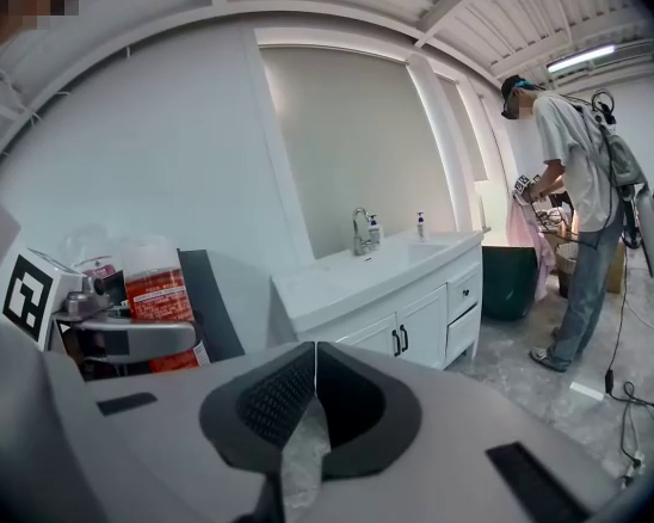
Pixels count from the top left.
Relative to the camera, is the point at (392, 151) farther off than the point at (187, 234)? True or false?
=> True
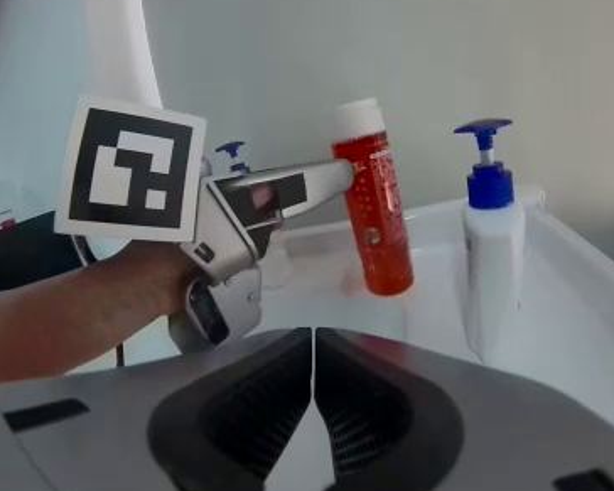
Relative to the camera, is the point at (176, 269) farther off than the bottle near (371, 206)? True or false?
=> False
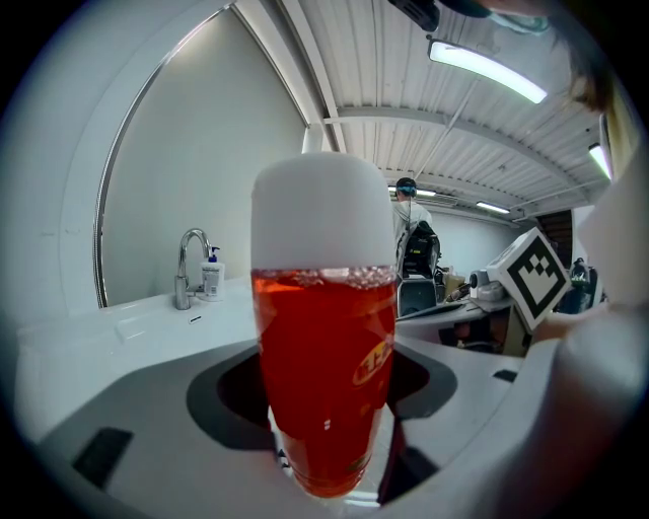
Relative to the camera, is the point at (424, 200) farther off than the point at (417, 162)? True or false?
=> True
